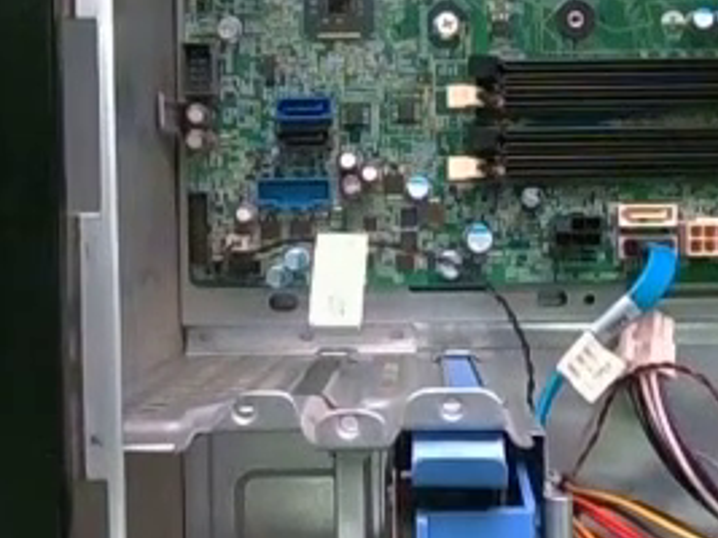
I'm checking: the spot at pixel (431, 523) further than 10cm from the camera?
Yes
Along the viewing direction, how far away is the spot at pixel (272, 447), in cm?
Around 34.1cm.
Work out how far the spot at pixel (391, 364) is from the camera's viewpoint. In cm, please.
Somewhere near 27.0cm.
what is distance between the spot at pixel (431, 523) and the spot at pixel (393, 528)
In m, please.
~0.009m
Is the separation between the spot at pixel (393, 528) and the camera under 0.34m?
Yes
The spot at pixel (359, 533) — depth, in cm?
Roughly 19.0cm from the viewpoint.
